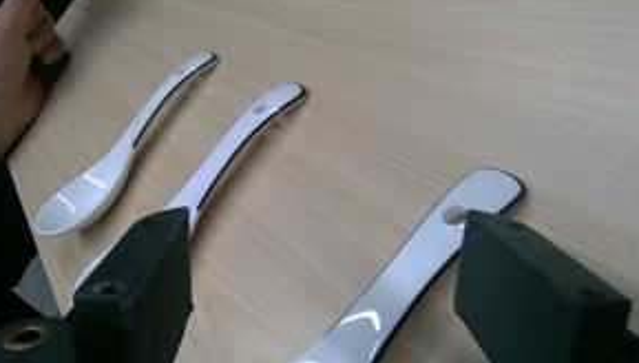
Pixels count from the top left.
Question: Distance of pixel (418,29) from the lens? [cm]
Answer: 19.3 centimetres.

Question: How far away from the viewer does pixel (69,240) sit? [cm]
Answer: 26.5 centimetres.

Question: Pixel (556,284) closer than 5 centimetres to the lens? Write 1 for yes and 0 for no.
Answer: 0

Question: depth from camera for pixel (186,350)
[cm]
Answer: 17.8 centimetres.

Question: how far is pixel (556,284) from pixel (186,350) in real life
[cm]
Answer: 14.5 centimetres.

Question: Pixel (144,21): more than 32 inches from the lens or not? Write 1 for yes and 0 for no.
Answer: 0

